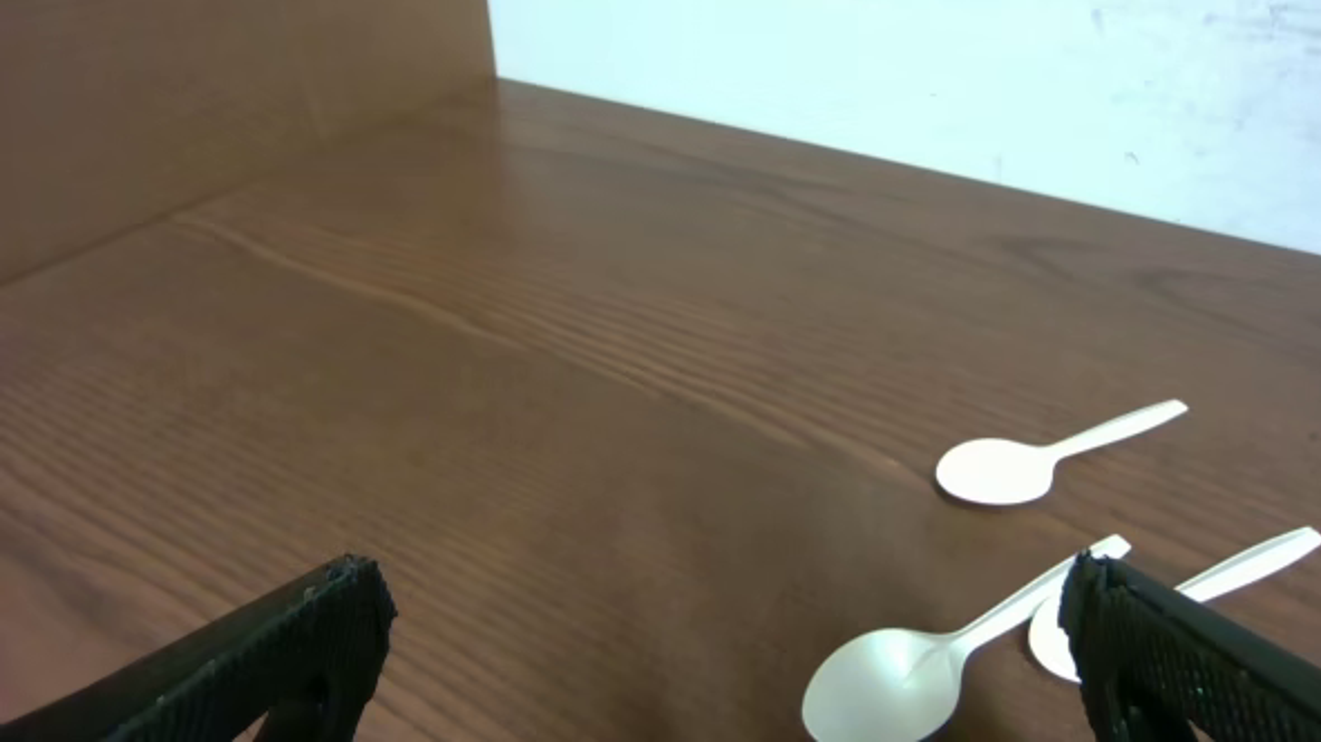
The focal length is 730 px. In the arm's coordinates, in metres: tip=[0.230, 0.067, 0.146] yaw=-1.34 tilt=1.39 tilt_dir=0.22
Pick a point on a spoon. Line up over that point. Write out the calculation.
Spoon: pixel (995, 472)
Where the gripper would land: below the picture
Error right in the picture ≈ 0.130 m
Error up in the picture ≈ 0.164 m
Picture right, in the arm's axes = (cos(yaw), sin(yaw)) = (cos(-1.34), sin(-1.34)) = (0.229, -0.973)
Picture up, in the arm's axes = (-sin(yaw), cos(yaw)) = (0.973, 0.229)
Move = error right × picture right + error up × picture up = 0.130 × (0.229, -0.973) + 0.164 × (0.973, 0.229) = (0.189, -0.089) m
Goal = tip + move = (0.230, 0.067) + (0.189, -0.089) = (0.419, -0.022) m
Length of the move = √(0.189² + (-0.089)²) = 0.209 m
Lined up before the move (within 0.02 m)? 0.209 ≥ 0.02, so no
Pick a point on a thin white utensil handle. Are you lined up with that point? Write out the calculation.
Thin white utensil handle: pixel (1288, 548)
Where the gripper would land: below the picture
Error right in the picture ≈ 0.251 m
Error up in the picture ≈ 0.135 m
Picture right, in the arm's axes = (cos(yaw), sin(yaw)) = (cos(-1.34), sin(-1.34)) = (0.229, -0.973)
Picture up, in the arm's axes = (-sin(yaw), cos(yaw)) = (0.973, 0.229)
Move = error right × picture right + error up × picture up = 0.251 × (0.229, -0.973) + 0.135 × (0.973, 0.229) = (0.189, -0.213) m
Goal = tip + move = (0.230, 0.067) + (0.189, -0.213) = (0.419, -0.146) m
Length of the move = √(0.189² + (-0.213)²) = 0.285 m
Lined up (within 0.02 m)? 0.285 ≥ 0.02, so no
